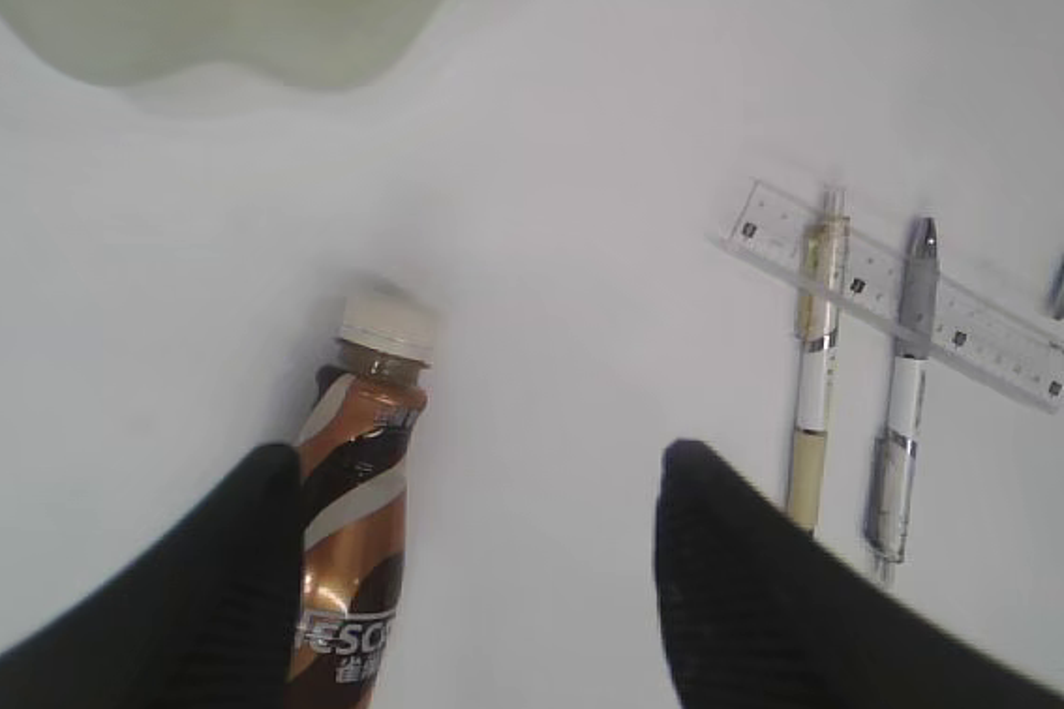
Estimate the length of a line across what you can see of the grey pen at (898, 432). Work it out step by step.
Physical size ≈ 14.4 cm
Endpoints: (881, 572), (925, 218)
Apparent size = sqrt((925 - 881)^2 + (572 - 218)^2) = 357 px
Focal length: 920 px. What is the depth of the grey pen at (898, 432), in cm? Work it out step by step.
Distance from the camera = focal length * physical size / apparent size = 920 * 14.4 / 357 = 37.1 cm
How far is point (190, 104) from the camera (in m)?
0.31
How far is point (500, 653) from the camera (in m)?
0.35
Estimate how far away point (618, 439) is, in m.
0.35
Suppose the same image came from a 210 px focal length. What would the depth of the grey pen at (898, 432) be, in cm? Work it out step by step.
Distance from the camera = focal length * physical size / apparent size = 210 * 14.4 / 357 = 8.5 cm
